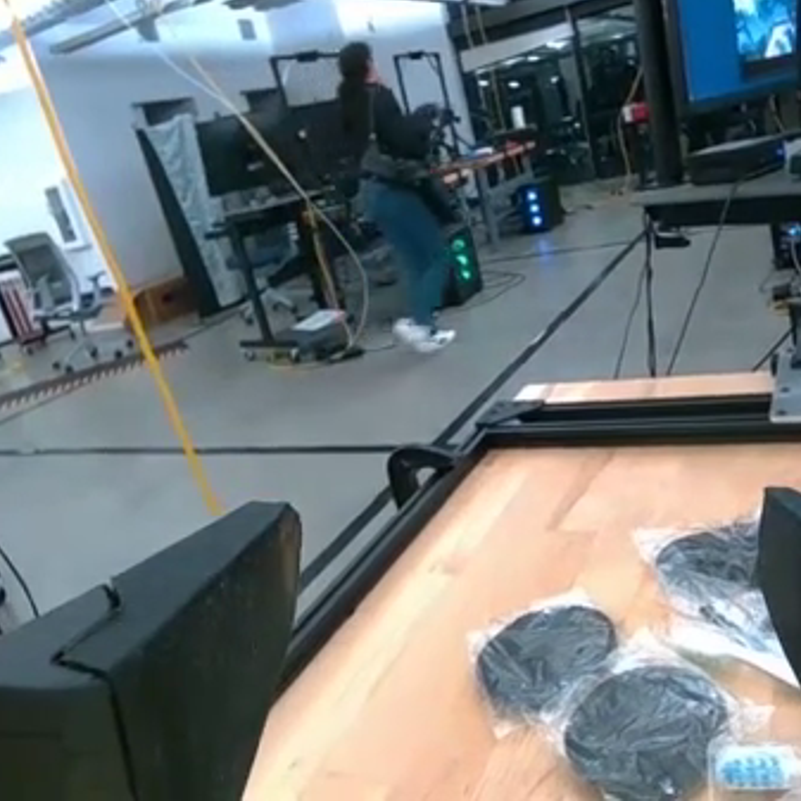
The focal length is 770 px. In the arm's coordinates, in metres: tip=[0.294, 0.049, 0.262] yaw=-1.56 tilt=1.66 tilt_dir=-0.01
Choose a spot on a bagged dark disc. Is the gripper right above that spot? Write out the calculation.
Bagged dark disc: at (552, 647)
Going straight down, the gripper lands: below the picture
Gap right in the picture ≈ -0.002 m
Gap up in the picture ≈ 0.320 m
Picture right, in the arm's axes = (cos(yaw), sin(yaw)) = (cos(-1.56), sin(-1.56)) = (0.011, -1.000)
Picture up, in the arm's axes = (-sin(yaw), cos(yaw)) = (1.000, 0.011)
Move = gap right × picture right + gap up × picture up = -0.002 × (0.011, -1.000) + 0.320 × (1.000, 0.011) = (0.320, 0.006) m
New position = tip + move = (0.294, 0.049) + (0.320, 0.006) = (0.614, 0.055) m
Distance to move = √(0.320² + 0.006²) = 0.320 m
Lined up (within 0.02 m)? 0.320 ≥ 0.02, so no
